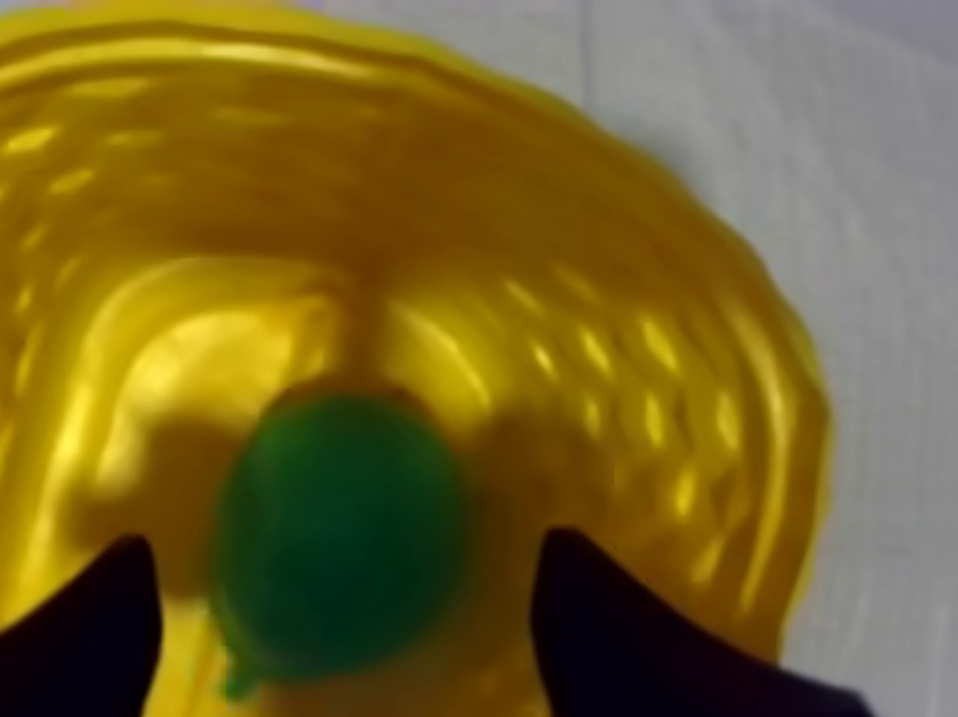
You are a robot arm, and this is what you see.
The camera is 8.3 inches above the table.
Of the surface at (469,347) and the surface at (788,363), the surface at (469,347) is lower.
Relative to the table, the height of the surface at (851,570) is 0.0 inches.
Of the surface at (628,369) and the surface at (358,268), the surface at (628,369) is higher.
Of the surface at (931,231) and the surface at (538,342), the surface at (538,342) is higher.
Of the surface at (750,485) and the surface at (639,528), the surface at (750,485) is higher.
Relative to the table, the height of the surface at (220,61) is 3.5 inches.
